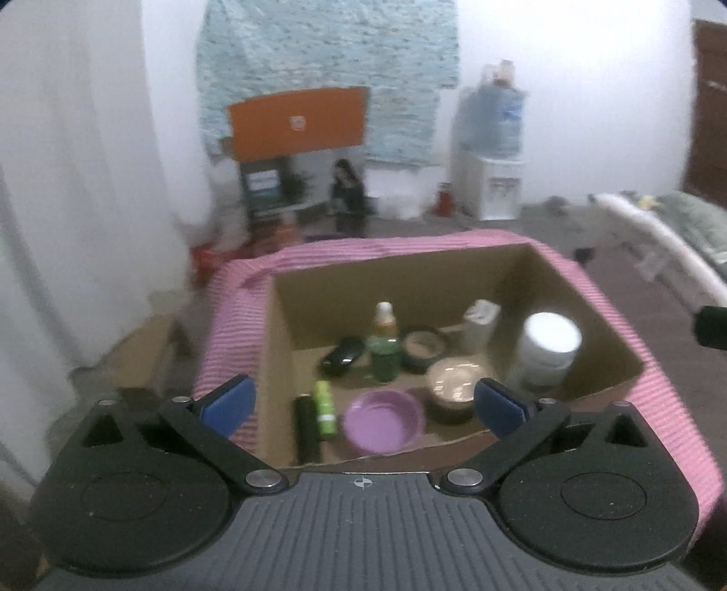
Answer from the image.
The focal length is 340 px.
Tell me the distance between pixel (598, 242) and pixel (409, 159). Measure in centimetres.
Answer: 124.1 centimetres
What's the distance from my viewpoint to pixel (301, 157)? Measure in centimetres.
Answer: 104.3 centimetres
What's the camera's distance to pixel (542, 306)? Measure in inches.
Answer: 14.1 inches
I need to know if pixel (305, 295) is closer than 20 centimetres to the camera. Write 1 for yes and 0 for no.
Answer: 0
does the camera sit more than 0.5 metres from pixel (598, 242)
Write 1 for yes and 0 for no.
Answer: 1
